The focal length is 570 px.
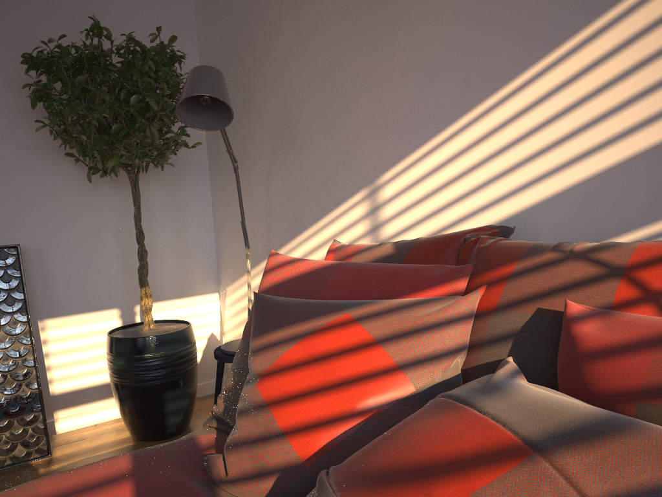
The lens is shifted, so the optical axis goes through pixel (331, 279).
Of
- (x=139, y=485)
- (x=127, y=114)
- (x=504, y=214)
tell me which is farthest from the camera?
(x=127, y=114)

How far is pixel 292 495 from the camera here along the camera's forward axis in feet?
3.77

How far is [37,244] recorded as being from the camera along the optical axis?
2905 mm

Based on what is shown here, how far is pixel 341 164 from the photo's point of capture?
236 cm

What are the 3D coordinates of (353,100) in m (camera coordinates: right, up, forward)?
(0.09, 0.70, 2.25)

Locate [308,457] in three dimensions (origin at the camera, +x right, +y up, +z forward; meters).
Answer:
(-0.05, -0.36, 1.15)

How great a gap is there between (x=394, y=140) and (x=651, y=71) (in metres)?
0.91

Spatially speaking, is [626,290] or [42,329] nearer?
[626,290]

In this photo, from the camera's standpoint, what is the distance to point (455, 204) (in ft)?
6.20

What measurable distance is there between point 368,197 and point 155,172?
1.53m

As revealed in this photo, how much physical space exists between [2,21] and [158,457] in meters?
2.45

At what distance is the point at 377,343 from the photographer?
4.15ft

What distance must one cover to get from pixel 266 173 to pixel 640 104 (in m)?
1.84

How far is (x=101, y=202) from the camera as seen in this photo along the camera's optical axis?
10.1ft

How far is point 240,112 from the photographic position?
3.00 m

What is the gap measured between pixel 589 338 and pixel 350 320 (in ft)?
1.75

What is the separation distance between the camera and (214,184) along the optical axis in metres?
3.37

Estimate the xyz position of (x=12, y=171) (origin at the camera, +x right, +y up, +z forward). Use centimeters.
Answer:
(-157, 54, 282)

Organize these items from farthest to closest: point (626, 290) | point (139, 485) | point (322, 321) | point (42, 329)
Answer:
point (42, 329) > point (322, 321) > point (139, 485) > point (626, 290)

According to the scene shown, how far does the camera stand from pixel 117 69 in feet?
8.54

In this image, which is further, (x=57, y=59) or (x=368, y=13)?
(x=57, y=59)

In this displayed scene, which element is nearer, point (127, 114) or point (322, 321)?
point (322, 321)

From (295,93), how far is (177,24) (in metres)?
1.15
